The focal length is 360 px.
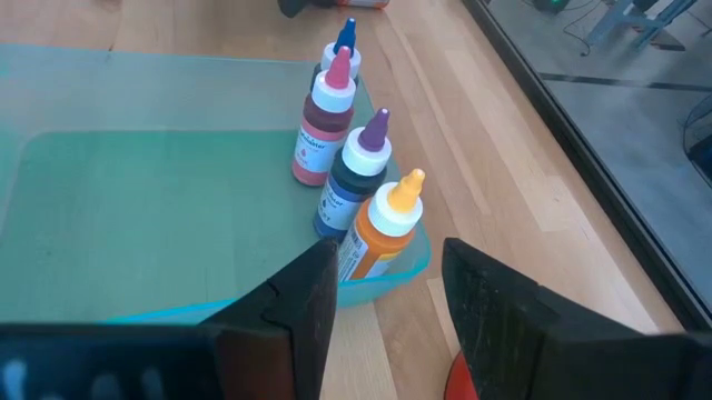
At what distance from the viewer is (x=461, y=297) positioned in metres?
0.091

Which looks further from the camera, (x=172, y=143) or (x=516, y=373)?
(x=172, y=143)

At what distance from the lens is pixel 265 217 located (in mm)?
277

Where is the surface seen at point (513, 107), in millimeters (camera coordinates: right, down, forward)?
(202, -117, 459)

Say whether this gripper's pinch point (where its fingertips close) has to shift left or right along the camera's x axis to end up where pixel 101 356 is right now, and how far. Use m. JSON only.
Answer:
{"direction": "left", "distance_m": 0.035}

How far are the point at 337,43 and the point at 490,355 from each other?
22.7 centimetres

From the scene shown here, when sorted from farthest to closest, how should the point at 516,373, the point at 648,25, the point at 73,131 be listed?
1. the point at 648,25
2. the point at 73,131
3. the point at 516,373

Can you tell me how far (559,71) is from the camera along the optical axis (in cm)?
226.8

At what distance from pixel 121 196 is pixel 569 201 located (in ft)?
1.362

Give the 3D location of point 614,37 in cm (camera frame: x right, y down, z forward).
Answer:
(196.9, -123.1, 272.0)

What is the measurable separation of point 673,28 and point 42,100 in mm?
3566

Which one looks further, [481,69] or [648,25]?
[648,25]

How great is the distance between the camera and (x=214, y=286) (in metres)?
0.238

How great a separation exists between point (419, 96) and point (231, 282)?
0.295 m

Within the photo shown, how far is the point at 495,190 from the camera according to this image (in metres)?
0.364

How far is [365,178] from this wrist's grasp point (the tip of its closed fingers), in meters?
0.113

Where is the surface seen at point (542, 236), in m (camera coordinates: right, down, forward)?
(0.179, 0.035, 0.346)

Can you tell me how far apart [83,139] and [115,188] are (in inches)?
2.06

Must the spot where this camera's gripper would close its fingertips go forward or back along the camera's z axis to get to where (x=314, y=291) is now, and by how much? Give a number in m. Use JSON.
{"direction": "back", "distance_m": 0.038}

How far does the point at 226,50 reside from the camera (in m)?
0.372

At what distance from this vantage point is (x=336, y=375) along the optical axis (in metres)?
0.228

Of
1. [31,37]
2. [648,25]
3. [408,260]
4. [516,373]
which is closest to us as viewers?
[516,373]

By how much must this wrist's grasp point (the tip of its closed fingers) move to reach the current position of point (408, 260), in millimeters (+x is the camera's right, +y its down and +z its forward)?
(25, 22, 129)

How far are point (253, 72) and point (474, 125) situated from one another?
0.255 meters

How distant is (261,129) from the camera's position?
0.324 m

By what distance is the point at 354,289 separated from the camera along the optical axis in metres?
0.221

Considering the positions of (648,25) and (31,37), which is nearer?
(31,37)
